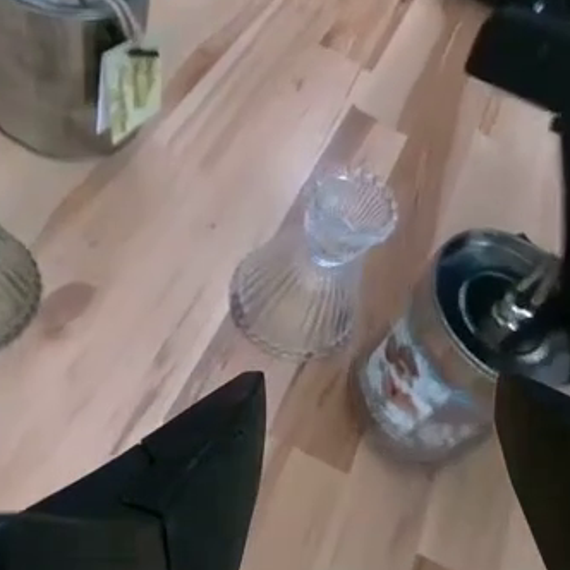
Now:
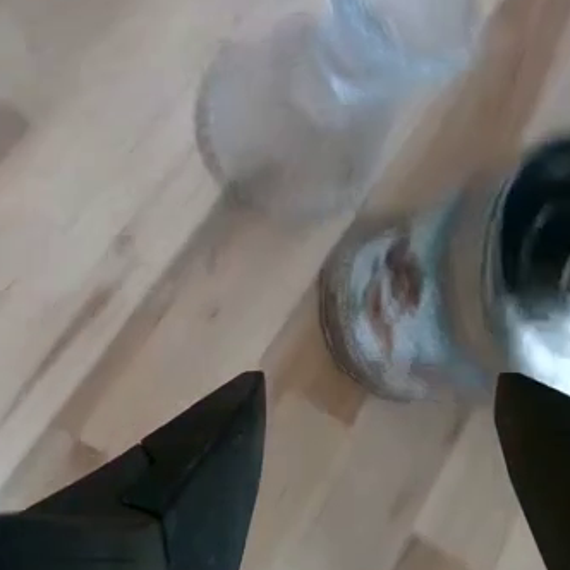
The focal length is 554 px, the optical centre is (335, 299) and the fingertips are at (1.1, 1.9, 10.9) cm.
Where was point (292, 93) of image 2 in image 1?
[296, 276]
